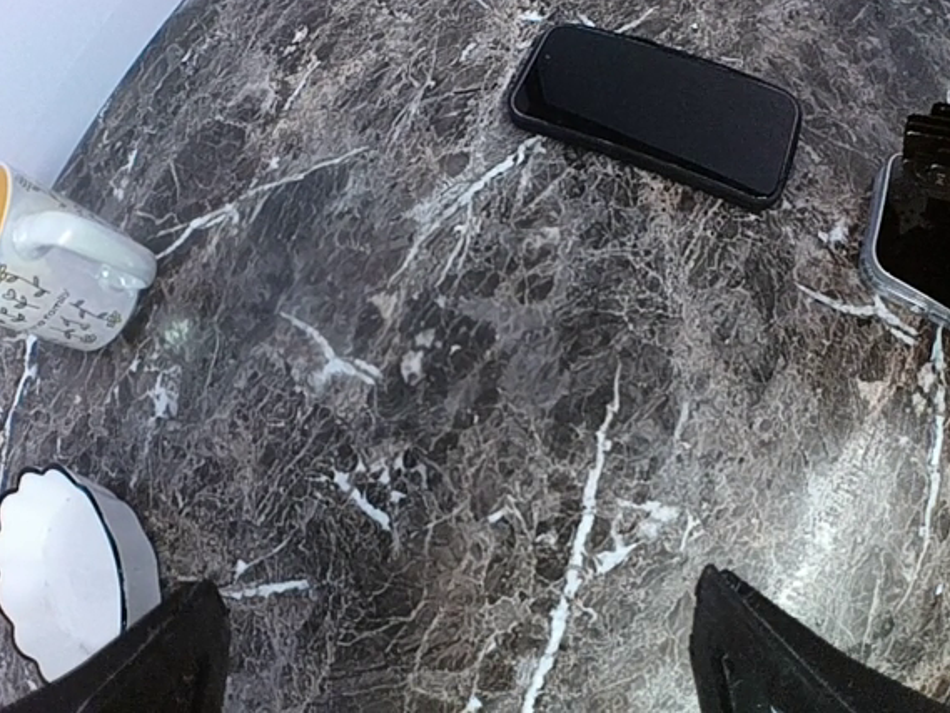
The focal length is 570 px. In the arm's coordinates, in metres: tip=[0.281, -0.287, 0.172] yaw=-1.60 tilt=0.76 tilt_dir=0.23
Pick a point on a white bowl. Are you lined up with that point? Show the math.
White bowl: at (69, 546)
Going straight down, the gripper lands at: (544, 542)
Offset right in the image ≈ -0.294 m
Offset up in the image ≈ -0.027 m
Image right, in the arm's axes = (cos(yaw), sin(yaw)) = (cos(-1.60), sin(-1.60)) = (-0.029, -1.000)
Image up, in the arm's axes = (-sin(yaw), cos(yaw)) = (1.000, -0.029)
Move = offset right × image right + offset up × image up = -0.294 × (-0.029, -1.000) + (-0.027) × (1.000, -0.029) = (-0.018, 0.295) m
Goal = tip + move = (0.281, -0.287) + (-0.018, 0.295) = (0.263, 0.008) m
Distance to move = √((-0.018)² + 0.295²) = 0.296 m
Lined up (within 0.02 m)? 0.296 ≥ 0.02, so no
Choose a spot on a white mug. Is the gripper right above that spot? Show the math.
White mug: at (29, 262)
Going straight down, the gripper lands at: (544, 542)
Offset right in the image ≈ -0.245 m
Offset up in the image ≈ 0.127 m
Image right, in the arm's axes = (cos(yaw), sin(yaw)) = (cos(-1.60), sin(-1.60)) = (-0.029, -1.000)
Image up, in the arm's axes = (-sin(yaw), cos(yaw)) = (1.000, -0.029)
Move = offset right × image right + offset up × image up = -0.245 × (-0.029, -1.000) + 0.127 × (1.000, -0.029) = (0.134, 0.241) m
Goal = tip + move = (0.281, -0.287) + (0.134, 0.241) = (0.415, -0.046) m
Distance to move = √(0.134² + 0.241²) = 0.276 m
Lined up (within 0.02 m)? 0.276 ≥ 0.02, so no
